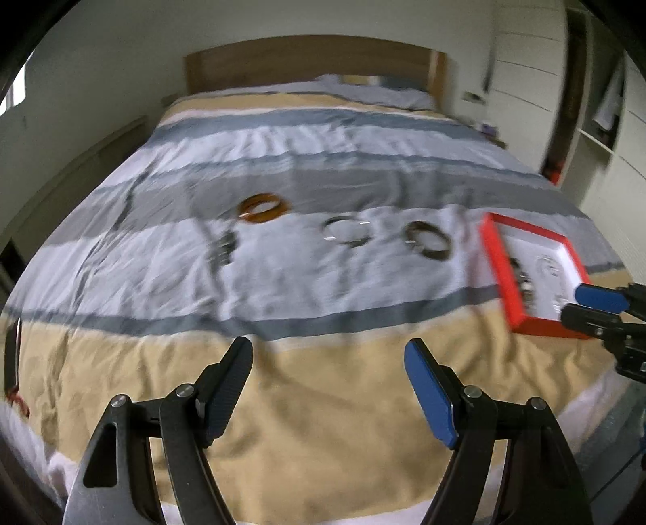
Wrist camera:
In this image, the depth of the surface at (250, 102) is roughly 41 in.
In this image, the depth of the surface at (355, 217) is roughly 14 in.
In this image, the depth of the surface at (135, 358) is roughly 8 in.
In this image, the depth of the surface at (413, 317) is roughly 10 in.
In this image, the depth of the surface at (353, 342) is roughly 9 in.
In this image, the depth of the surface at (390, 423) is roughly 6 in.
